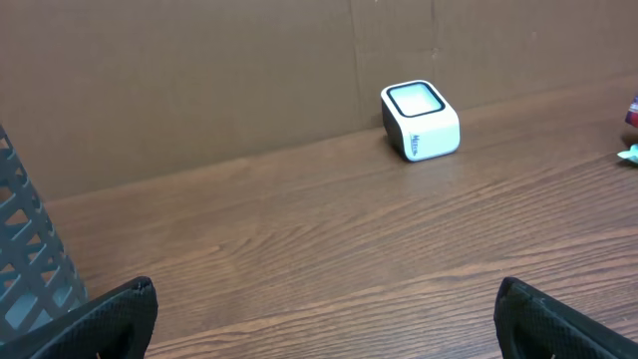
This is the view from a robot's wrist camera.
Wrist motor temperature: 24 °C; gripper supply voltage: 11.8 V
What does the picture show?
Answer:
A white boxy device with a dark-framed window sits on a wood-grain surface before a brown panel, with a perforated grey object at left and black gripper tips at the bottom.
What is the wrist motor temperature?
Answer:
24 °C
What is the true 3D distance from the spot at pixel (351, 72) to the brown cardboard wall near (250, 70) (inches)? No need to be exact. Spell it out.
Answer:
seven inches
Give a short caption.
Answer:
White device on a wooden tabletop
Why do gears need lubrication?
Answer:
Lubrication reduces friction and wear between the gear teeth and helps carry away heat.
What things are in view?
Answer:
White boxy device, perforated grey object, wooden surface, brown panel, black gripper tips, partial items at right
